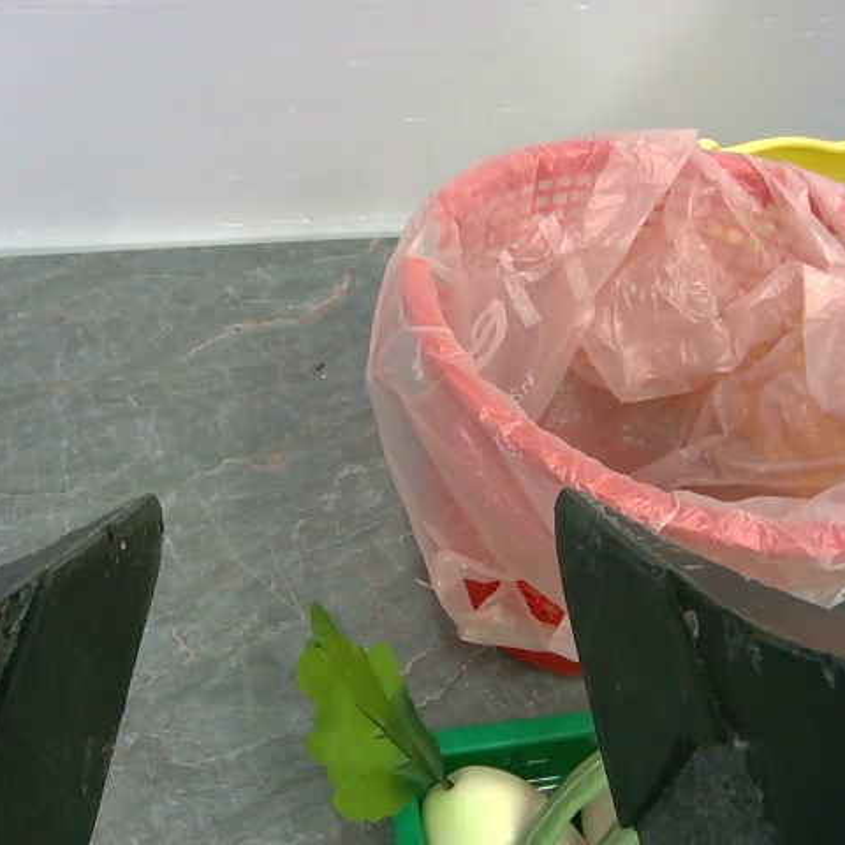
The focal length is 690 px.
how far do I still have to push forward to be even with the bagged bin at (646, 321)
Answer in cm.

19

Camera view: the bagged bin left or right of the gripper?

right

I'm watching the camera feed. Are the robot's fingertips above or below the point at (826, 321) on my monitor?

below

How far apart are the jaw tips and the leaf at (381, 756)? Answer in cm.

17

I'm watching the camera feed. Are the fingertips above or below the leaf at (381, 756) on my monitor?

above

